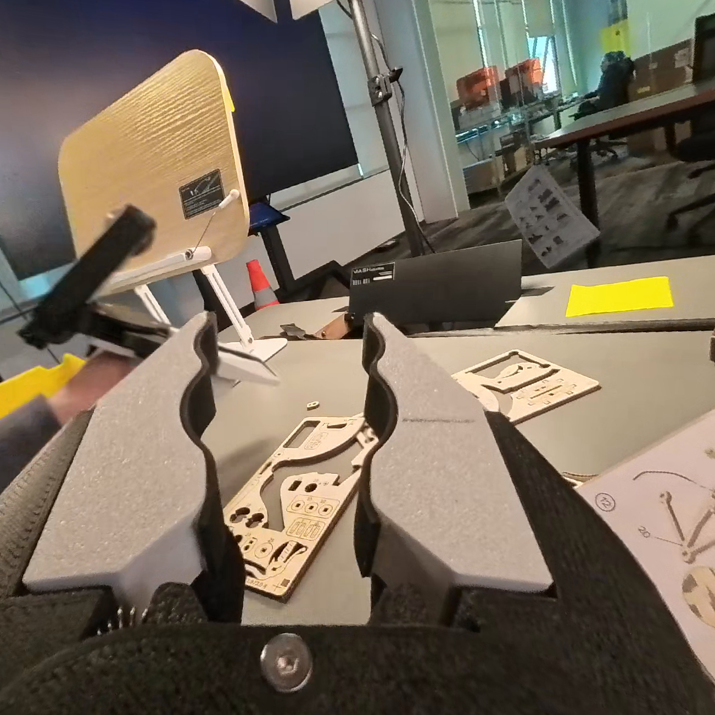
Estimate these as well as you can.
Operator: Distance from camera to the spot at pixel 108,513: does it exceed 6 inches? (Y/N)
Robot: N
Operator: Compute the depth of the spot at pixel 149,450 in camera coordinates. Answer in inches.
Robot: The depth is 3.1 inches.
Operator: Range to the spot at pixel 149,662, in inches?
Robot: The depth is 1.9 inches.
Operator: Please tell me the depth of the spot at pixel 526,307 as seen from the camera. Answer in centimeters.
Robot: 50.6 centimeters from the camera.
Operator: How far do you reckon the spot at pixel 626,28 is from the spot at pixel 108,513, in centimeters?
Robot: Close to 718.0 centimeters.
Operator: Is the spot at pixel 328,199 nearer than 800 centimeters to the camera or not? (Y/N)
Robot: Y
